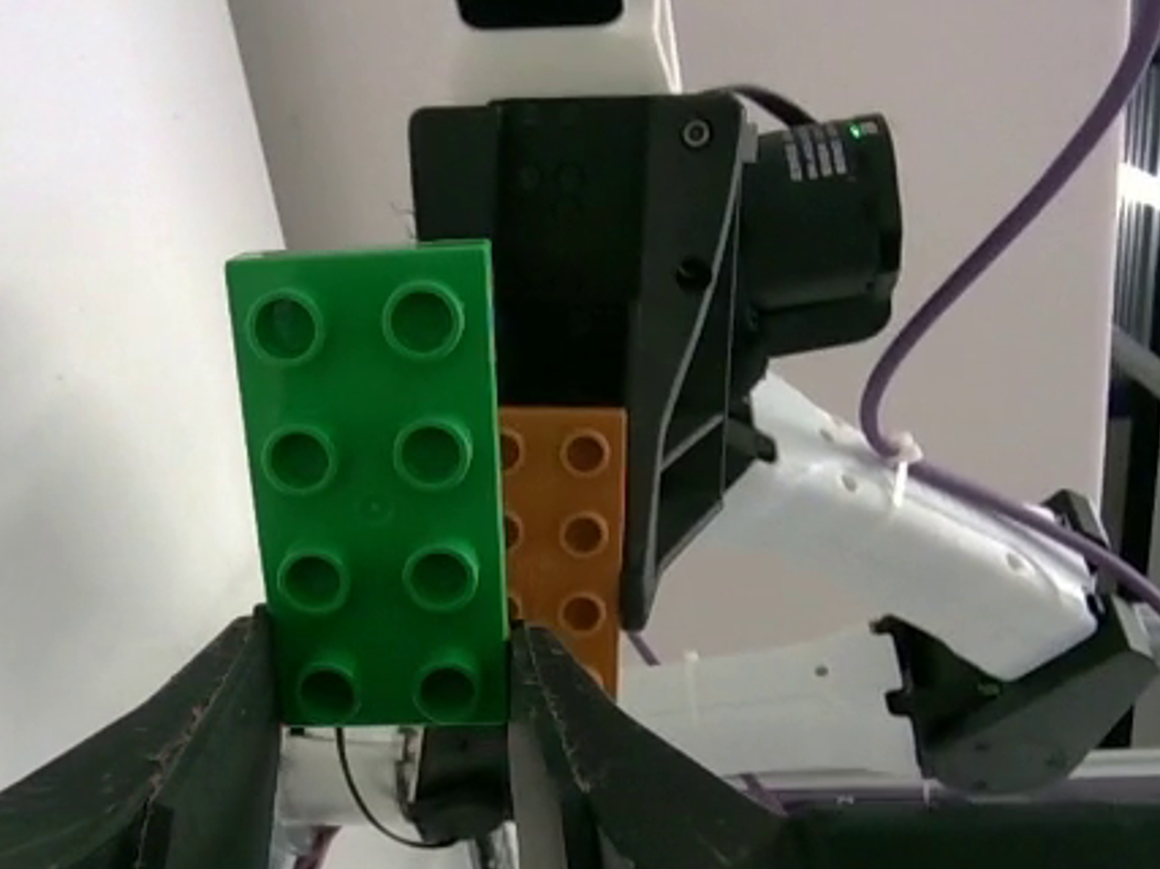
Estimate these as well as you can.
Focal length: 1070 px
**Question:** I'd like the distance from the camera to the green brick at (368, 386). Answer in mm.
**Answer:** The camera is 130 mm from the green brick at (368, 386).

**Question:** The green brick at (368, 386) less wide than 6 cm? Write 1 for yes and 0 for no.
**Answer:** 1

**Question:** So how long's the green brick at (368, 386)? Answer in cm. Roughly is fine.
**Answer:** It's about 6 cm long.

